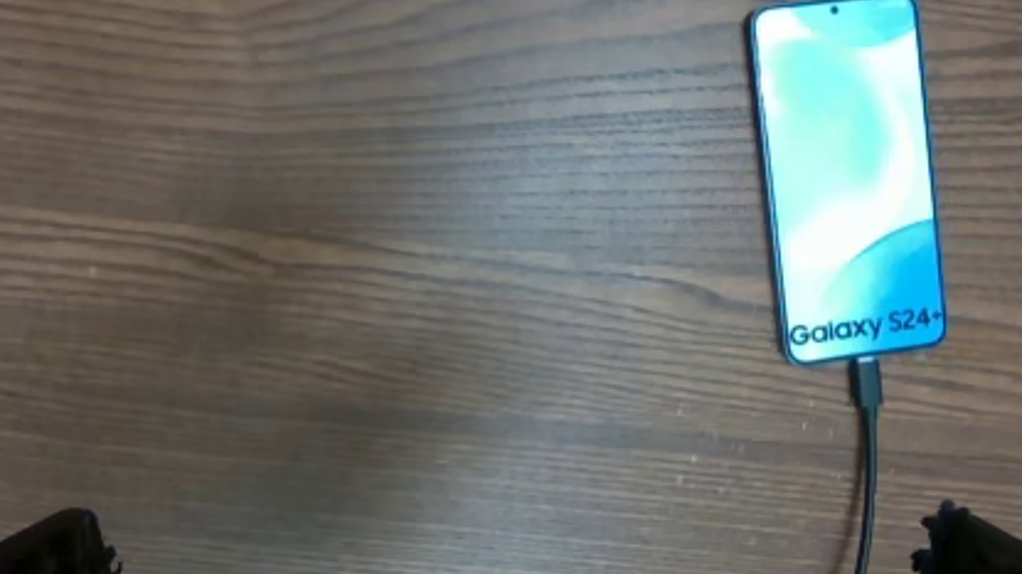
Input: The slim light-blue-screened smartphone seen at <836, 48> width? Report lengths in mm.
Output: ~73 millimetres.
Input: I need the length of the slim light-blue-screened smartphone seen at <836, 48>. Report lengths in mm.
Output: ~155 millimetres.
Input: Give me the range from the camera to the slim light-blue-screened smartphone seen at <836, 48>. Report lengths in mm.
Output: ~344 millimetres.
